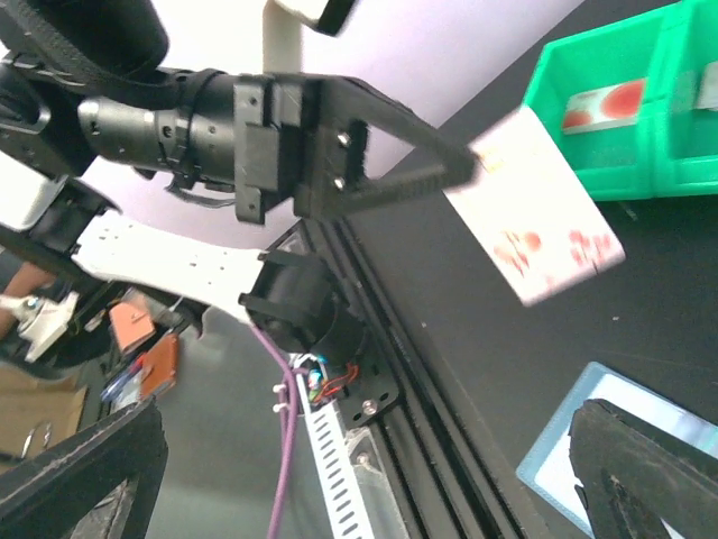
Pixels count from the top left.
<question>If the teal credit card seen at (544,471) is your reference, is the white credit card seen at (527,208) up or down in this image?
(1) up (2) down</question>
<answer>1</answer>
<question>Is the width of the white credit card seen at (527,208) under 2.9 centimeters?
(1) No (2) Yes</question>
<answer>1</answer>
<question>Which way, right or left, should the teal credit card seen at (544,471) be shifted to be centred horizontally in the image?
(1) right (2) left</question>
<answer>2</answer>
